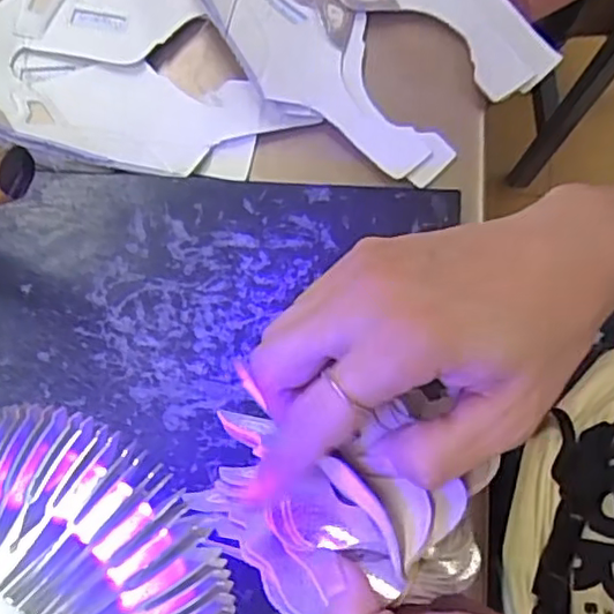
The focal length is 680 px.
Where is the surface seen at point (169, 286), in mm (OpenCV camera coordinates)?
(-77, -11, 373)

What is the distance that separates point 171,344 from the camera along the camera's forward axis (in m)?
0.362

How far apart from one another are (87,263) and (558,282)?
24.4 cm

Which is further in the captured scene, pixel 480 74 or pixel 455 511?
pixel 480 74

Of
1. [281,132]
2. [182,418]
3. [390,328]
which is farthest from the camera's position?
[281,132]

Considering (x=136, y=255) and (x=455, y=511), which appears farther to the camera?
(x=136, y=255)

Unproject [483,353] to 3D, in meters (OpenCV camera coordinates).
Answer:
(0.053, 0.016, 0.220)

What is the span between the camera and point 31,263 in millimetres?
368

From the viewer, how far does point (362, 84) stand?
17.75 inches

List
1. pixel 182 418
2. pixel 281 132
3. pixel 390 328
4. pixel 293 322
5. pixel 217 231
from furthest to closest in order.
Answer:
pixel 281 132
pixel 217 231
pixel 182 418
pixel 293 322
pixel 390 328

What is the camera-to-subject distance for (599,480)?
37.0 cm

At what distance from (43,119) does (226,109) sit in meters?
0.111

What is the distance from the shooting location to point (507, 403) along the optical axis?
22.4cm

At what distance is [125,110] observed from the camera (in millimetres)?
420

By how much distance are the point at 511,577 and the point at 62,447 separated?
0.349 m

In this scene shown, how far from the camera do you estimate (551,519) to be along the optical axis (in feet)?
1.330

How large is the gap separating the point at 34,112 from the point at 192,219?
0.118 meters

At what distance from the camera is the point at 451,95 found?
1.498 feet

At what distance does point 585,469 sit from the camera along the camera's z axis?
38.6cm

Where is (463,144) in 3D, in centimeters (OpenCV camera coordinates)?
(9.1, -9.6, 44.8)

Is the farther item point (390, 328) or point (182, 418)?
point (182, 418)

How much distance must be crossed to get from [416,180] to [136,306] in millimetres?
186

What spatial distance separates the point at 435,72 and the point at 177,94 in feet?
0.527
